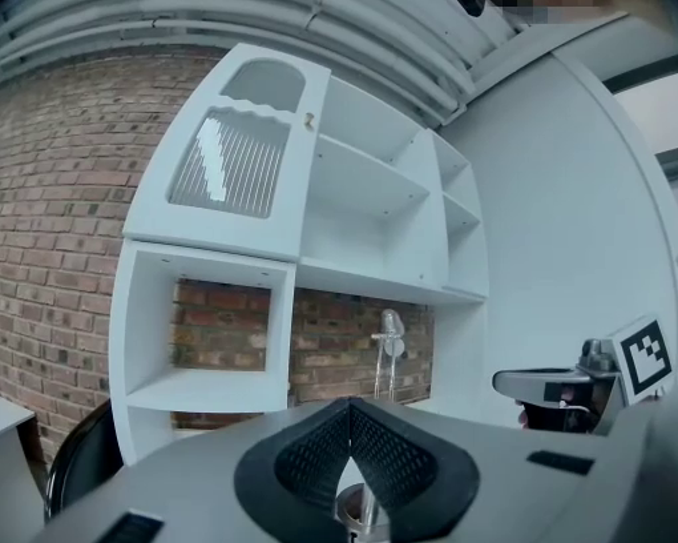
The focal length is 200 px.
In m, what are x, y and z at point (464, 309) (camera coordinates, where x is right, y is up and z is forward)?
(0.498, -0.141, 0.706)

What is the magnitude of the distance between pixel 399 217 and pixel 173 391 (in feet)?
2.604

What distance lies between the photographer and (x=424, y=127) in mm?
1305

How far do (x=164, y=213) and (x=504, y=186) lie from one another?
140.6 centimetres

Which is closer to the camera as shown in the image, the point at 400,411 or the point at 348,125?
the point at 400,411

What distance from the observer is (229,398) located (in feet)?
0.897

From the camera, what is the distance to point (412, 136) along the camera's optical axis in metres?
0.706

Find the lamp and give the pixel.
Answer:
[388, 338]

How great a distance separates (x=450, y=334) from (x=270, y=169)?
837mm

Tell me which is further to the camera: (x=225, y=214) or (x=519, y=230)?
(x=519, y=230)

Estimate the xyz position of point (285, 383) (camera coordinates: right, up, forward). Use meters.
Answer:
(-0.091, -0.185, 0.296)

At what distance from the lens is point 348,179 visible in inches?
22.76

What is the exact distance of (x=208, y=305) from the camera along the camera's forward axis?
0.517 metres

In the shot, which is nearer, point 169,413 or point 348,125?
point 169,413

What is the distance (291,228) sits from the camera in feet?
1.123

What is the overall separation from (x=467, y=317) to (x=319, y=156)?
0.754 metres

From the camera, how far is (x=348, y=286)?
53.1 centimetres

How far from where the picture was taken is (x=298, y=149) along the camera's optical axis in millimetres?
382
